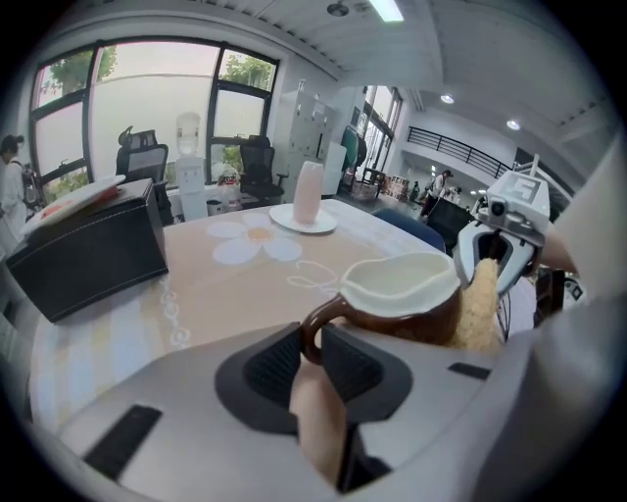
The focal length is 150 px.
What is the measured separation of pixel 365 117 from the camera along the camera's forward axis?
285.4 centimetres

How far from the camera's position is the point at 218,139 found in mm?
1635

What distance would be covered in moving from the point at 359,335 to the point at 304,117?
247.5 cm

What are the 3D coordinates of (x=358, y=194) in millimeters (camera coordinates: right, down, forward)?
(1010, -1197, 2963)

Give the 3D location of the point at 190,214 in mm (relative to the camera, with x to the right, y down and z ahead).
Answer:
(-1457, -443, 1482)

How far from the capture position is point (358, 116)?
2669mm

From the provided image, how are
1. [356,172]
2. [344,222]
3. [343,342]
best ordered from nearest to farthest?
[343,342]
[344,222]
[356,172]

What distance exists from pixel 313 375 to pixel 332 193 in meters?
3.13

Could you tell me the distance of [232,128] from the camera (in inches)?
65.91

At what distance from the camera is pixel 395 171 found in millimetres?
4144

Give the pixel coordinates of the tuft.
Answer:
(479, 304)

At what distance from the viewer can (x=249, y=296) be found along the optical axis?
149mm

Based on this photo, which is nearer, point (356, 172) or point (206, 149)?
point (206, 149)

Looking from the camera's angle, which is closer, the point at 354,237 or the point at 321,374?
the point at 321,374

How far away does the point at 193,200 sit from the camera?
1.44 m

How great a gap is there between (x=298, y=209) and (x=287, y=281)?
0.18m

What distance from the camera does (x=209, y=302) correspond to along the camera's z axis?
131 mm

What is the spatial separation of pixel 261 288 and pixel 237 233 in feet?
0.43
